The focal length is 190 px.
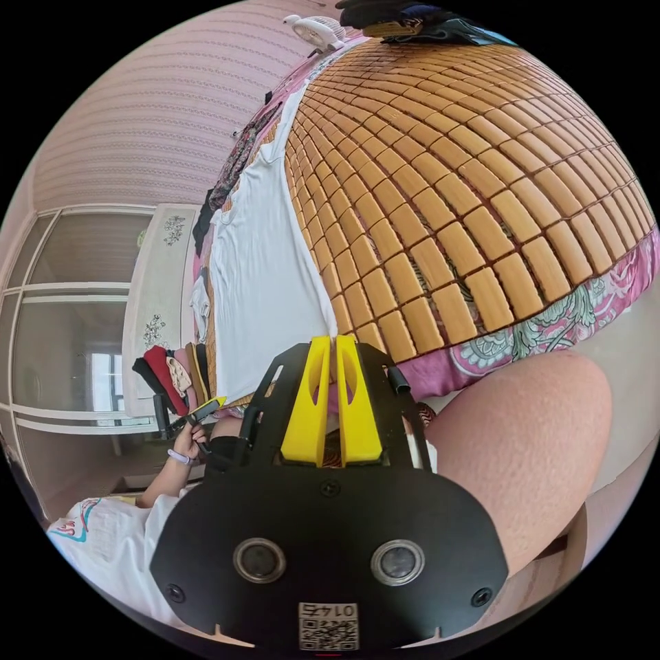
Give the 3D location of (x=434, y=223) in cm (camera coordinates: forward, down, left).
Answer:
(11.4, -8.2, -7.4)

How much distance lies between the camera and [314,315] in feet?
0.684

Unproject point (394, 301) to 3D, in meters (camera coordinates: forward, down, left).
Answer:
(0.140, -0.027, -0.048)

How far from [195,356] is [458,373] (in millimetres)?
908

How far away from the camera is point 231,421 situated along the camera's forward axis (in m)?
0.537

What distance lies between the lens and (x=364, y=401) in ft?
0.245

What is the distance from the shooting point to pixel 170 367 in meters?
0.641

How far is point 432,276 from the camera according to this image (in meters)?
0.119

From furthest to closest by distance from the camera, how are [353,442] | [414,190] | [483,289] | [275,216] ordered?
[275,216] → [414,190] → [483,289] → [353,442]

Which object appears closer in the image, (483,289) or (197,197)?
(483,289)

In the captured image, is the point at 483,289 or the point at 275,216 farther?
the point at 275,216

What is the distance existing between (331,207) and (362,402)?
206 mm

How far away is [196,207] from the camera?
4.318ft

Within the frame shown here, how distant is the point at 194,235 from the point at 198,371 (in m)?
1.109

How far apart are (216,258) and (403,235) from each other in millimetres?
602

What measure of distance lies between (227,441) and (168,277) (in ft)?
4.214

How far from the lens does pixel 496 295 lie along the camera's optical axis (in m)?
0.090

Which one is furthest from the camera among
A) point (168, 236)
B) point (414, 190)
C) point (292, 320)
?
point (168, 236)

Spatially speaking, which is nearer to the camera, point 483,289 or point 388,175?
point 483,289

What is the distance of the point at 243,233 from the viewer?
16.05 inches

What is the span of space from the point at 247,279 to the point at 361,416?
371 millimetres

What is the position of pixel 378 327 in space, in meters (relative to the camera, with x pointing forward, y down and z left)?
(0.154, -0.008, -0.038)

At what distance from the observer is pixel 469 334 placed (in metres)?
0.104
